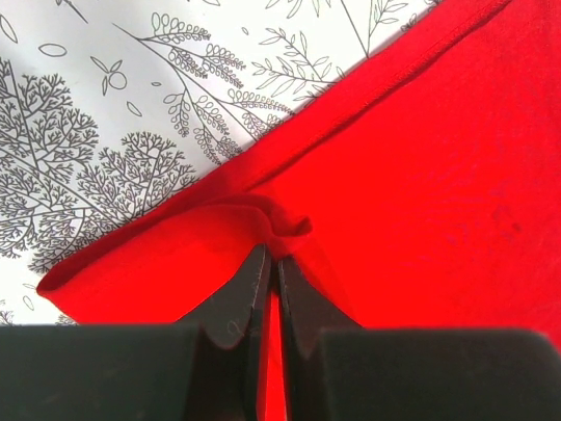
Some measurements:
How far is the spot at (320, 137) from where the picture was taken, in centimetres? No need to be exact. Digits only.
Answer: 16
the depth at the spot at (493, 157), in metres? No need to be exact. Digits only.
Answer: 0.19
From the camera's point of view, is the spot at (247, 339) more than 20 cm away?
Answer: nope
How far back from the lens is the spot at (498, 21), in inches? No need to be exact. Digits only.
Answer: 6
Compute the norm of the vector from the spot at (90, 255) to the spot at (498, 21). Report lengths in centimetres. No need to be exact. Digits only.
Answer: 19
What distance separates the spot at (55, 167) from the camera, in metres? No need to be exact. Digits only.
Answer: 0.14
